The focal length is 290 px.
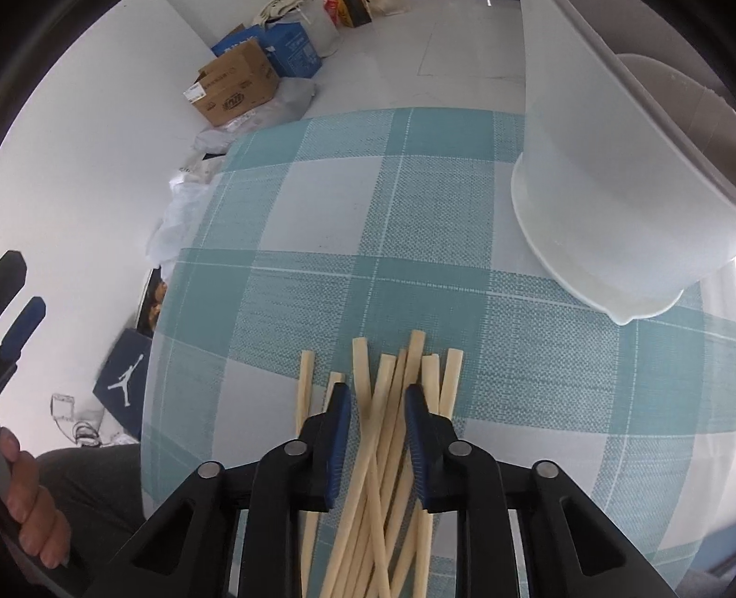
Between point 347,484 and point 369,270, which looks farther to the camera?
point 369,270

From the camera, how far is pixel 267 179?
0.184 m

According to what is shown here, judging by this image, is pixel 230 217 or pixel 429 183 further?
pixel 230 217

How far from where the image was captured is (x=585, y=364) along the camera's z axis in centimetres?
9.7

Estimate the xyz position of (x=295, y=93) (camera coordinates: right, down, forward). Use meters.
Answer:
(-0.255, -0.713, 0.798)

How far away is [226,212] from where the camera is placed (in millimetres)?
187

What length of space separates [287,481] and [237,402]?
9.7cm

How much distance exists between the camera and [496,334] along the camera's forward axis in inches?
4.50

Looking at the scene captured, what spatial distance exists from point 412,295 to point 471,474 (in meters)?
0.084

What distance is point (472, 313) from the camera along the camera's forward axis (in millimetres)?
120

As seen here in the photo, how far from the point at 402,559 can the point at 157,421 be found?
182mm

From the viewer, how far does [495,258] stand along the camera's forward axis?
0.407ft

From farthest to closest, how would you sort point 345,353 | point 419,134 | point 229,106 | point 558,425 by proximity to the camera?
1. point 229,106
2. point 419,134
3. point 345,353
4. point 558,425

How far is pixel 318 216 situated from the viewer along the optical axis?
0.524 ft

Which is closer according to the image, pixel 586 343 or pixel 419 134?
pixel 586 343

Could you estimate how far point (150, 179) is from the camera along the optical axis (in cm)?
69.3

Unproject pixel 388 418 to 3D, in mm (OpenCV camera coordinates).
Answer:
(8, 49, 112)

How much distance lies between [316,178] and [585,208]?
0.148 meters

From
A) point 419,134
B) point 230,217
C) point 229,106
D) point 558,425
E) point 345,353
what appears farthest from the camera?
point 229,106

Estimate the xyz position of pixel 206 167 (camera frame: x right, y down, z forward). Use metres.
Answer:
(-0.537, -0.442, 0.786)

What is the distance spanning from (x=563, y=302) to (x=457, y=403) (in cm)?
6.6

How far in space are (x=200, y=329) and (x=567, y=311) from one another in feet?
0.670

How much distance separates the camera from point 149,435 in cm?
15.4
